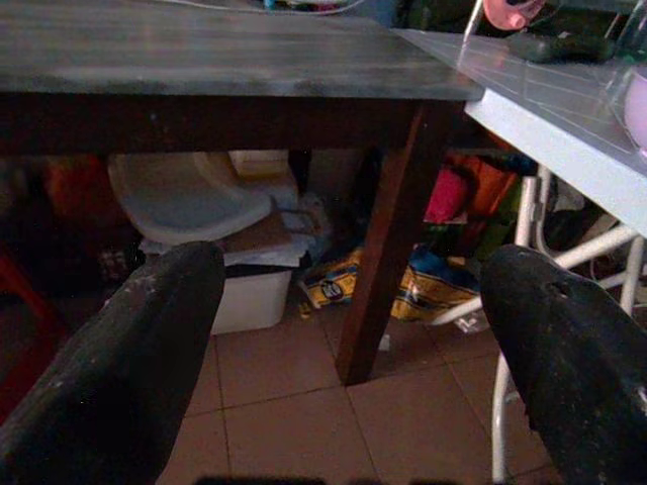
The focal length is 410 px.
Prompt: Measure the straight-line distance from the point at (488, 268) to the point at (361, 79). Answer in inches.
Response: 15.3 inches.

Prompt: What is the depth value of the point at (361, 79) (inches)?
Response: 17.5 inches.

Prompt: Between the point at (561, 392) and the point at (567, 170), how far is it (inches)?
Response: 15.1 inches.

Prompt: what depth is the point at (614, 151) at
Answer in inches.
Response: 14.5 inches.

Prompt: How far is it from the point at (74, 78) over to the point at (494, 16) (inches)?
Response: 27.5 inches.

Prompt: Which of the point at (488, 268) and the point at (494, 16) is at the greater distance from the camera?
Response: The point at (494, 16).

